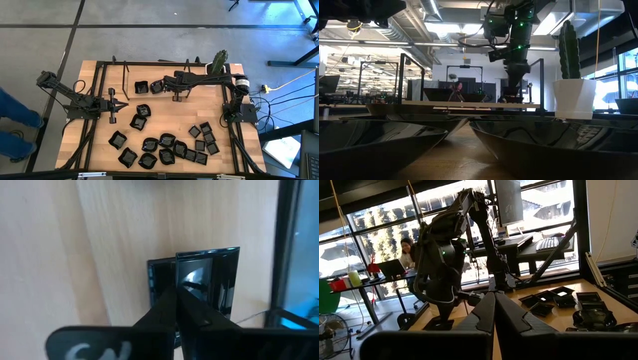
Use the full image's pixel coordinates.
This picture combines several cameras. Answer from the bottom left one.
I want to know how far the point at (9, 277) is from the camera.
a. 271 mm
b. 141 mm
b. 141 mm
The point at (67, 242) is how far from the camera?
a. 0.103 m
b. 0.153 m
b. 0.153 m
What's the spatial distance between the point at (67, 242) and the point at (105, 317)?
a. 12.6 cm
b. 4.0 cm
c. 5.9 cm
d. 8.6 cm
d. 8.6 cm
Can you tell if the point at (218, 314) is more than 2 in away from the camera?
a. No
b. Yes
b. Yes
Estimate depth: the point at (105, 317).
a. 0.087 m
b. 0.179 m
b. 0.179 m
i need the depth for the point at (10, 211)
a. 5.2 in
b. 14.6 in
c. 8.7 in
a. 5.2 in
